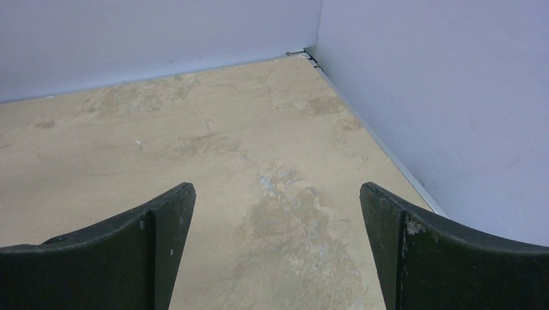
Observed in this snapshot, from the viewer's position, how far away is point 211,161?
1.084 feet

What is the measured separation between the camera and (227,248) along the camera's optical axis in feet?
0.851

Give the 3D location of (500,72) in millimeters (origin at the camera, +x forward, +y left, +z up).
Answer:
(245, -196, 77)

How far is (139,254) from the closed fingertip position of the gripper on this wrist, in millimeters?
75

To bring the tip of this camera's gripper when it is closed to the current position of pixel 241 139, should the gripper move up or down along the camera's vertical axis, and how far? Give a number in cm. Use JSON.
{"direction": "up", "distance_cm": 4.1}

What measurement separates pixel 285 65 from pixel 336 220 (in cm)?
30.6

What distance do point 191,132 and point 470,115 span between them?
0.319 meters

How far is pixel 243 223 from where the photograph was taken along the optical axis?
27.7 cm

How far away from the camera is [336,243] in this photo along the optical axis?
0.871 ft

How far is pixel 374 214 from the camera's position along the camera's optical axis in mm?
129

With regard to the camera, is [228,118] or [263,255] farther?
[228,118]

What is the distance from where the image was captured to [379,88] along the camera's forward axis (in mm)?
404

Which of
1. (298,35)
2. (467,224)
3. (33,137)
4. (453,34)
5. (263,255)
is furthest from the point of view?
(298,35)

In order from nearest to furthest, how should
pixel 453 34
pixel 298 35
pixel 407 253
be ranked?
pixel 407 253 < pixel 453 34 < pixel 298 35

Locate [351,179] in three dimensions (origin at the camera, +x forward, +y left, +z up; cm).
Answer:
(31.8, -8.2, -2.4)

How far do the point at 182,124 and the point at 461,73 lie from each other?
1.083ft

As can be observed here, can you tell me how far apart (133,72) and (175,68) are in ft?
0.220

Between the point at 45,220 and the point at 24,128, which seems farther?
the point at 24,128

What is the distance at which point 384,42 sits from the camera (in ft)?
1.229

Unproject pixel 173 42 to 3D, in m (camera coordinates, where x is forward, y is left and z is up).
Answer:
(0.452, 0.173, 0.189)

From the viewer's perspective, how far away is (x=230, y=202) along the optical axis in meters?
0.293

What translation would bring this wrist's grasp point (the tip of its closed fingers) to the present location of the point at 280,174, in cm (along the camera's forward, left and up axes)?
(17.1, -0.2, -0.2)

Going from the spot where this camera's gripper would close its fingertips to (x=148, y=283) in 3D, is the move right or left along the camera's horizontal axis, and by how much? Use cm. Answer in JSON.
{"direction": "left", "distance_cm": 4.5}

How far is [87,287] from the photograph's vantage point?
2.64 inches

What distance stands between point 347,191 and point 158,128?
25.5cm

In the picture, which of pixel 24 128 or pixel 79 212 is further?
pixel 24 128

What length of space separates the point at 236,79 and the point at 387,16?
0.771ft
